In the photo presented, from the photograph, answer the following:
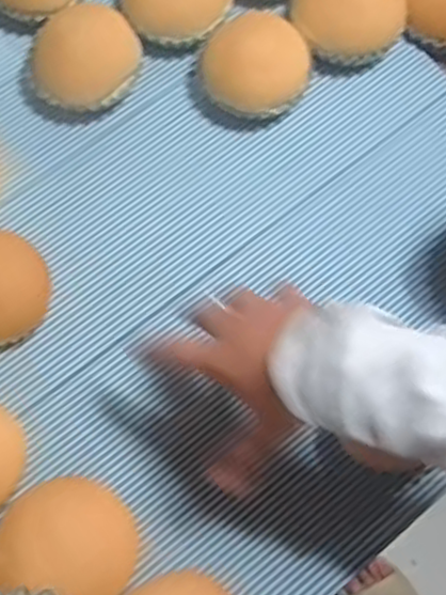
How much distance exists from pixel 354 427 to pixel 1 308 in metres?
0.30

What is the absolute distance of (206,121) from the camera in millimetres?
675

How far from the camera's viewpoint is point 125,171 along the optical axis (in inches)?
26.28

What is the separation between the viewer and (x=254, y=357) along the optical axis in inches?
17.46

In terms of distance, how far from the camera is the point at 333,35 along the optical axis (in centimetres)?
66.8

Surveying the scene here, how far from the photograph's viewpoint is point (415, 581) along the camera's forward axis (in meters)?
1.25

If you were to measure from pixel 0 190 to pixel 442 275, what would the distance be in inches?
14.54

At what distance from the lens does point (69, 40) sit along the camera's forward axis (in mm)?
648

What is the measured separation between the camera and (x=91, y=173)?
0.66m

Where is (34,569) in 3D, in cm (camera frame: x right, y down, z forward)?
(-12.2, 17.5, 49.0)

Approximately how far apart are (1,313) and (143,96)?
239mm

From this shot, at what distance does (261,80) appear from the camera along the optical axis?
0.64 metres

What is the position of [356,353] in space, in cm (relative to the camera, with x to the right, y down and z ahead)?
(6.8, 2.8, 39.3)

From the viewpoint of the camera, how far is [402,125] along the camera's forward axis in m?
0.68

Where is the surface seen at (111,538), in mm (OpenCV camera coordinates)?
(-77, 164, 520)
